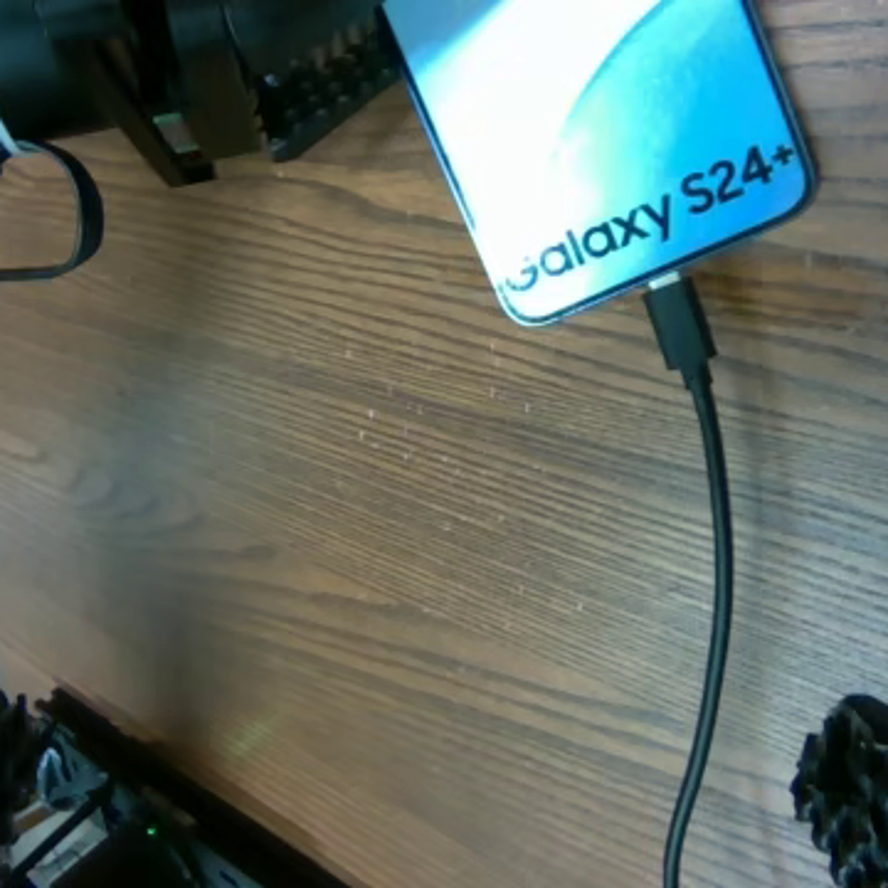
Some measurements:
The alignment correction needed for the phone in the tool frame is 4 cm to the right and 6 cm up.
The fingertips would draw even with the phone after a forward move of 13 cm.
